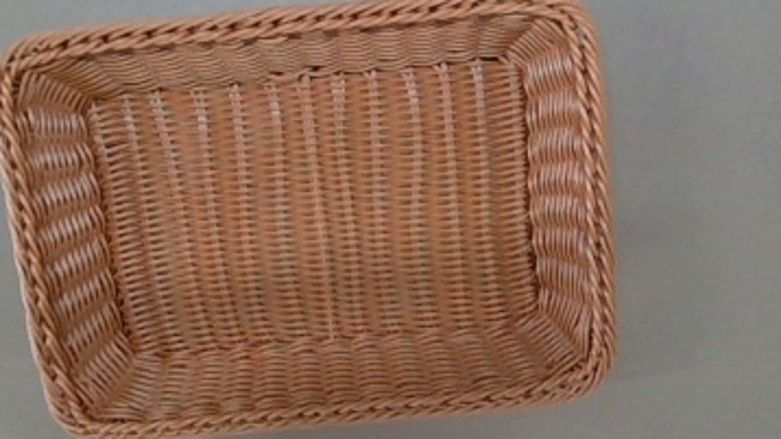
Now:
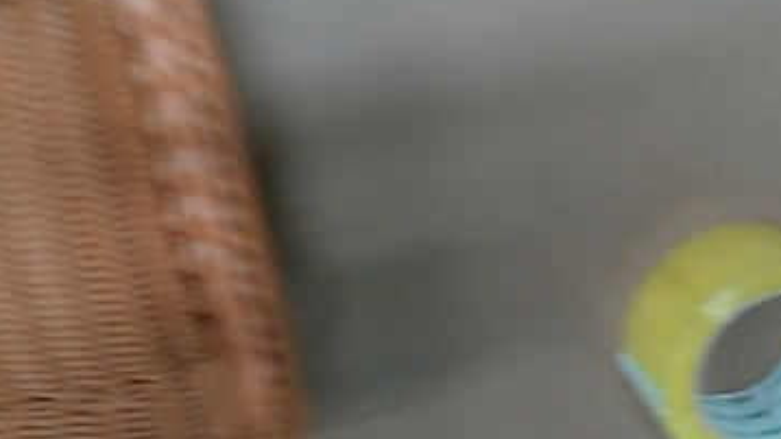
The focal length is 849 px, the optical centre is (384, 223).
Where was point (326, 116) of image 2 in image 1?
[635, 154]
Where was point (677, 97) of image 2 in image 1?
out of view
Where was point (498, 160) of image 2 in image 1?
[743, 194]
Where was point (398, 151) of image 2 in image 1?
[678, 181]
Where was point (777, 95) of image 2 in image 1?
out of view
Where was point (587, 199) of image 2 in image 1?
out of view
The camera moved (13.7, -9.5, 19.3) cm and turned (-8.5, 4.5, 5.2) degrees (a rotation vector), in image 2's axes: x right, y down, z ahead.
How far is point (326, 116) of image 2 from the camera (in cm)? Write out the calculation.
In image 1: (635, 154)
Lens distortion: small
Corrected for the turn = (635, 154) rotated by (8.5, -4.5, -5.2) degrees = (556, 8)
Parallax in x = 556 − 326 = 230 px
Pixels from centre = 556 − 384 = 172 px
Depth = (focal length × move right − pixels from centre × move ahead) ÷ parallax = (849 × 13.7 − 172 × 19.3) ÷ 230 = (11631.3 − 3319.6) ÷ 230 = 8311.7 ÷ 230 = 36.1 cm
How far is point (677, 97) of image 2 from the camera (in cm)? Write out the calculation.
In image 1: out of view, so can't triangulate
Depth by eye ≈ 37.3 cm
